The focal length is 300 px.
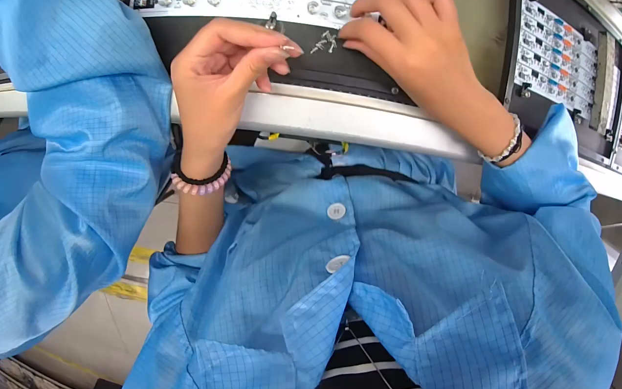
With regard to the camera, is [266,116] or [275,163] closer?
[266,116]

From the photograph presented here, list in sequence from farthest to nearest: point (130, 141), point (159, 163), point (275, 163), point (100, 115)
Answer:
point (275, 163) → point (159, 163) → point (130, 141) → point (100, 115)

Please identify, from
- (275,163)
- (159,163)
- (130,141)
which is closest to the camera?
(130,141)

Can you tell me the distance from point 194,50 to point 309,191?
7.99 inches

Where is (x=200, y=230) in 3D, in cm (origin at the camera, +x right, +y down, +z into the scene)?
(-12.2, 4.0, 31.5)

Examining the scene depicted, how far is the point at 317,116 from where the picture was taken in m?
0.28

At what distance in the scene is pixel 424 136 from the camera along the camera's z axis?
288 mm

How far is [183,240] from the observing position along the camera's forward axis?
0.33 meters

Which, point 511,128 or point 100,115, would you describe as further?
point 511,128

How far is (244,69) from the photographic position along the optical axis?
0.19 m

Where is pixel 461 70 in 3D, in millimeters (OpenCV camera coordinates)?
(118, -95, 197)

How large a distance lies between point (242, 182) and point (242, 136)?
82 millimetres

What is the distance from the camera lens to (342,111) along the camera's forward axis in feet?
0.91

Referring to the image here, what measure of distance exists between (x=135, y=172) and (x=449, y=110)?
0.27 meters

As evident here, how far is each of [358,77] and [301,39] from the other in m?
0.07

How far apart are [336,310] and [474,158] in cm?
24.1

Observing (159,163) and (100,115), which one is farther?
(159,163)

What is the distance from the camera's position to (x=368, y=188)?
0.34 m

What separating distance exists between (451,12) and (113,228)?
1.063 ft

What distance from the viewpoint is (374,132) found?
283 mm

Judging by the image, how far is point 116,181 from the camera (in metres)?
0.22

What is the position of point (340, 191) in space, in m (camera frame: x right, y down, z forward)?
(0.033, -0.003, 0.335)

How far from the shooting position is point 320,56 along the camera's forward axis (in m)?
0.26
